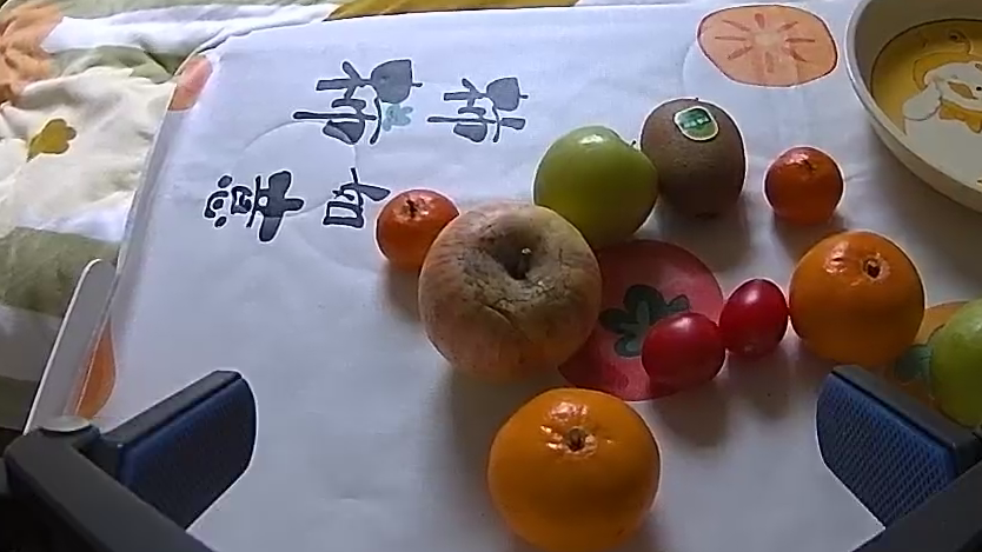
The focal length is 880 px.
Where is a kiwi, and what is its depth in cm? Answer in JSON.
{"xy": [691, 140], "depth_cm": 39.6}
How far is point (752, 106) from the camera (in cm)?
46.1
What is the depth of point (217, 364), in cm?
37.1
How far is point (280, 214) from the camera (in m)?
0.432
